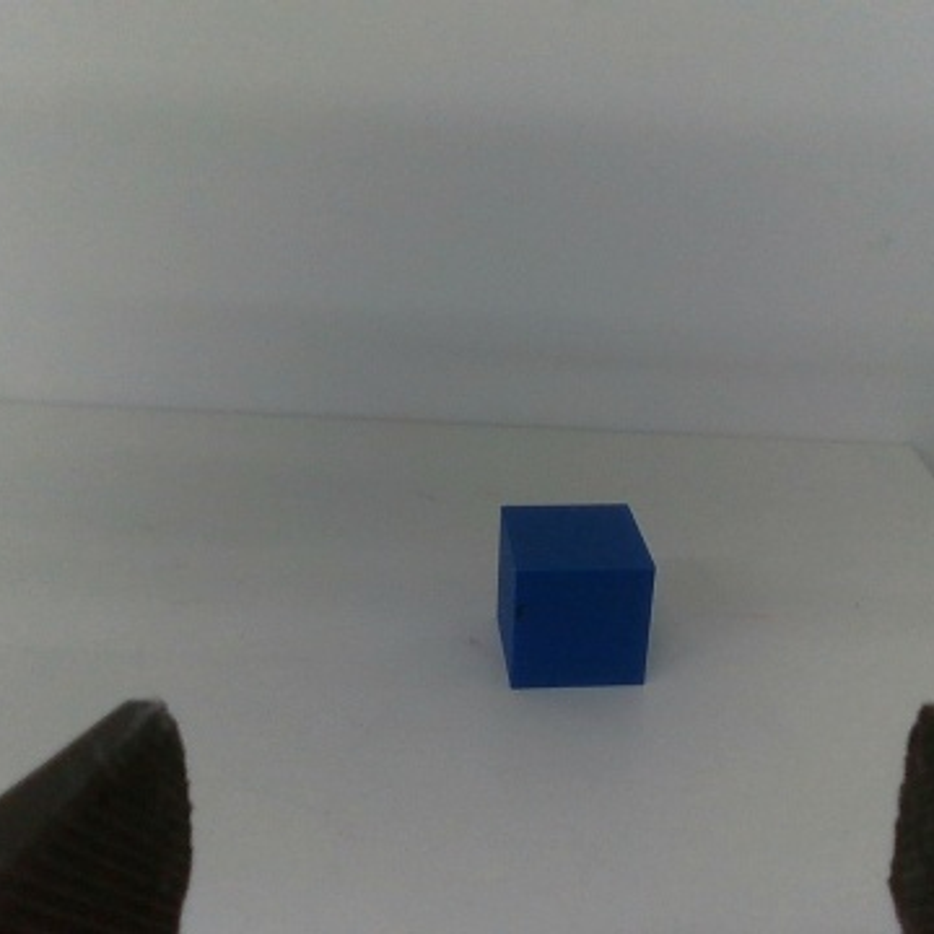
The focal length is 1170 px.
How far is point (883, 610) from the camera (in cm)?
49.1
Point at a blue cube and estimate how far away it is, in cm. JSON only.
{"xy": [577, 566], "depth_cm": 41.0}
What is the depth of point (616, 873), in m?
0.35
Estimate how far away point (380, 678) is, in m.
0.44
